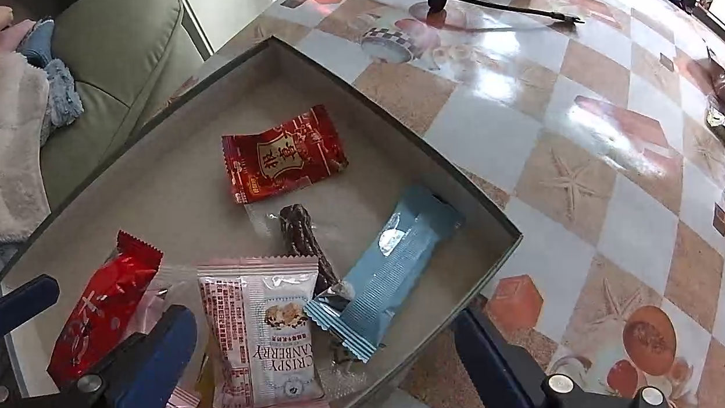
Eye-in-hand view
### Which of the pink cranberry packet at pixel (x=262, y=336) or the light blue packet at pixel (x=391, y=267) has the larger y coordinate if y increases downward in the image? Answer in JSON.
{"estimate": "the pink cranberry packet"}

### Suppose the pink cranberry packet at pixel (x=262, y=336) gets packed so it sits right over the light blue packet at pixel (x=391, y=267). In the photo, does the pink cranberry packet at pixel (x=262, y=336) move right or left? Answer in JSON.
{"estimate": "right"}

### Wiping the photo from its right edge toward its left edge, which gets reached sooner, the pink cranberry packet at pixel (x=262, y=336) or the light blue packet at pixel (x=391, y=267)? Answer in JSON.
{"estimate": "the light blue packet"}

